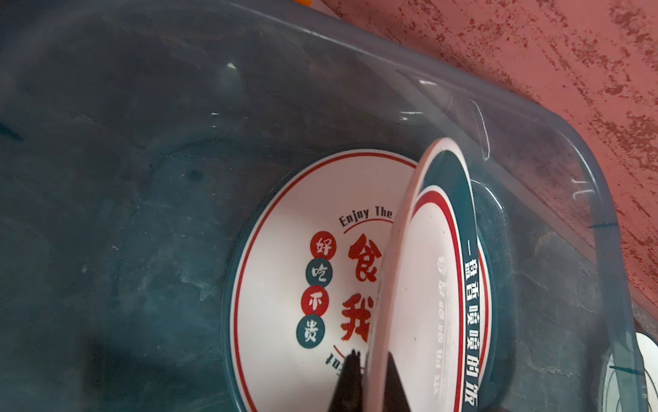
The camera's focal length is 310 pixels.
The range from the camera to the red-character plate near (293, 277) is 19.5 cm.
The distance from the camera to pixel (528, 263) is 29.4 cm.
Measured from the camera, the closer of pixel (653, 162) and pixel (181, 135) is pixel (181, 135).
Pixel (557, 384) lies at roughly 27.9 cm from the camera.
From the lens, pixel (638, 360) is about 19.9 cm away.
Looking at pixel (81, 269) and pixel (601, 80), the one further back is pixel (601, 80).
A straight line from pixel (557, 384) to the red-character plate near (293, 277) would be 28.4 cm long.
